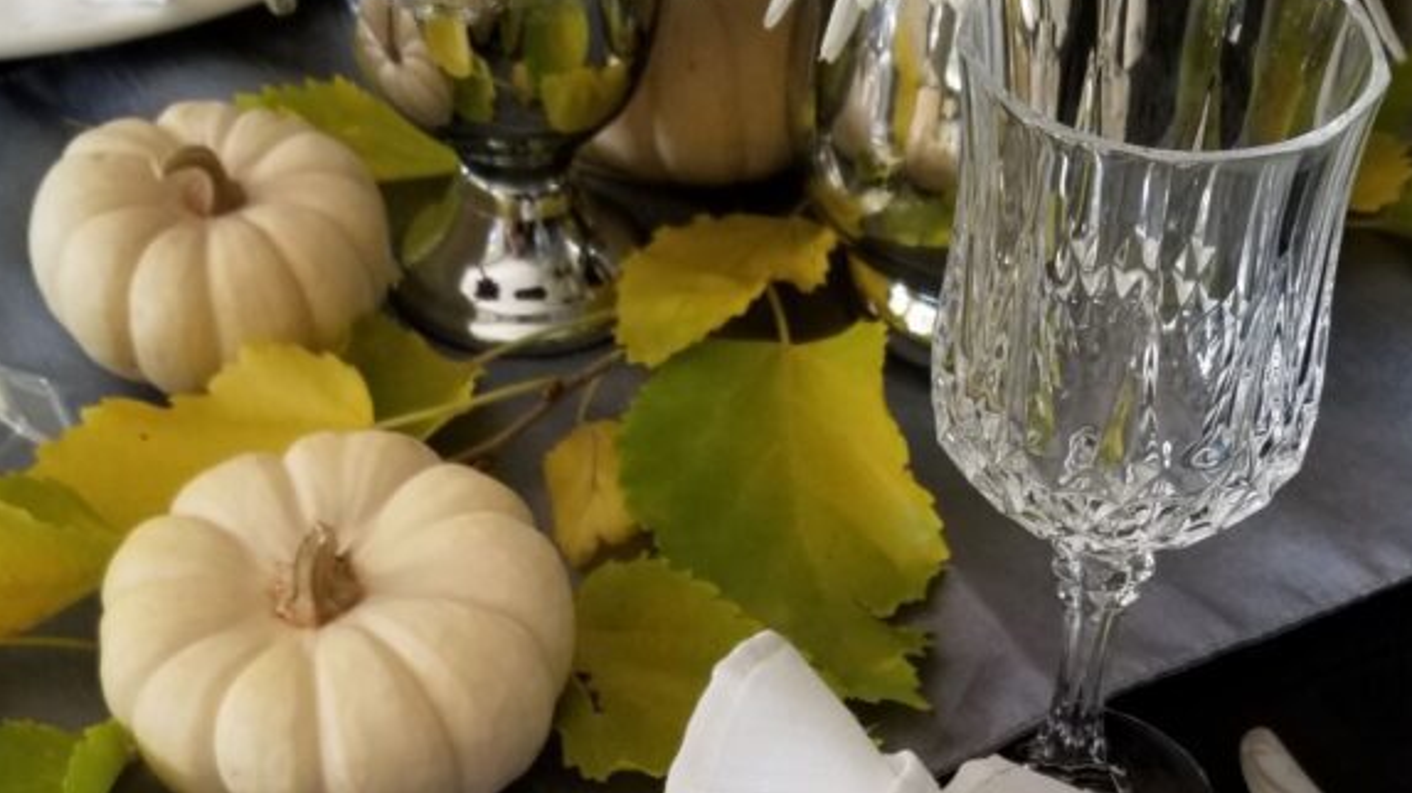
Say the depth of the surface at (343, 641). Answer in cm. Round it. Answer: Looks like 64 centimetres.
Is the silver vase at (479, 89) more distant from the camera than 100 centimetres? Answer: Nope.
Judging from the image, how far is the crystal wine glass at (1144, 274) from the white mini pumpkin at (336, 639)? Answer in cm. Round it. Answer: I'd say 16 centimetres.
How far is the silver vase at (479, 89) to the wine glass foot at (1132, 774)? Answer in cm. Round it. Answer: Roughly 20 centimetres in a straight line.
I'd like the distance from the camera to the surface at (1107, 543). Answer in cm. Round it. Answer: Around 63 centimetres.
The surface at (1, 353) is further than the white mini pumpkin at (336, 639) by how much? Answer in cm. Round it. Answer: Roughly 12 centimetres.
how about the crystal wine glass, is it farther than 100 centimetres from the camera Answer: Nope.
